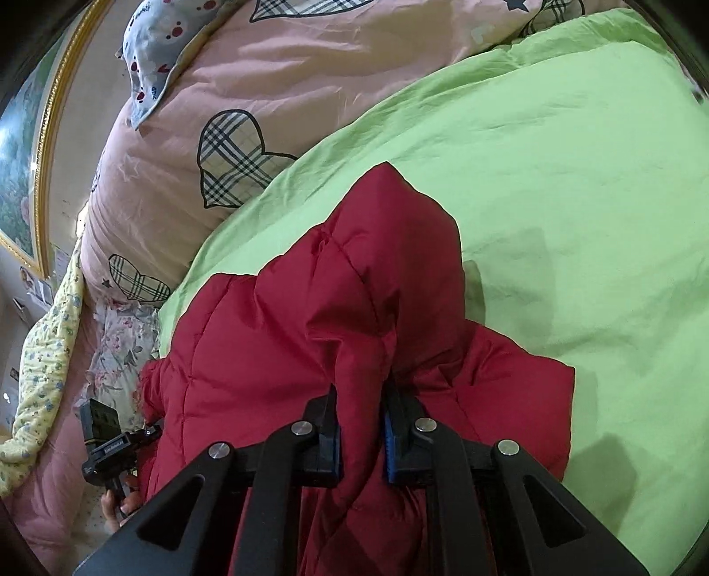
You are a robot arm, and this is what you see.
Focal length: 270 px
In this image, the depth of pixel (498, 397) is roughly 11.0 cm.
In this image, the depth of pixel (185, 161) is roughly 34.1 cm.
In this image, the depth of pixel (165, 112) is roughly 27.0 cm.
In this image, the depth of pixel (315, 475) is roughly 6.6 cm.
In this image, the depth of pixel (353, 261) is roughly 10.9 cm.
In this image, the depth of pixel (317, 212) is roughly 34.3 cm.
